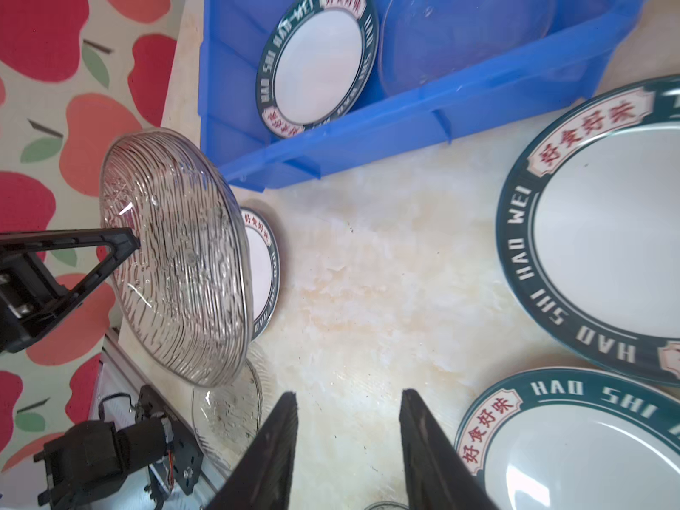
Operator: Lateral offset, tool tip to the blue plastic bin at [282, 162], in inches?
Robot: Left: 2.3 in.
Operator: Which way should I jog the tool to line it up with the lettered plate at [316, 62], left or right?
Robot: Left.
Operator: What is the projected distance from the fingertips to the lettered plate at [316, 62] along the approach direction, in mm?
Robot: 348 mm.
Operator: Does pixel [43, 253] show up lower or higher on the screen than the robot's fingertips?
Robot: Higher.
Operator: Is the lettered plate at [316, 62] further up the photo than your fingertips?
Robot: Yes.
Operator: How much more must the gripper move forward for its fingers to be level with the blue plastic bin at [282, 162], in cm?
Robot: 21.1 cm.
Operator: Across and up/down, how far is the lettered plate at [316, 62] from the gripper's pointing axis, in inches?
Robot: Left: 1.4 in / up: 4.6 in.
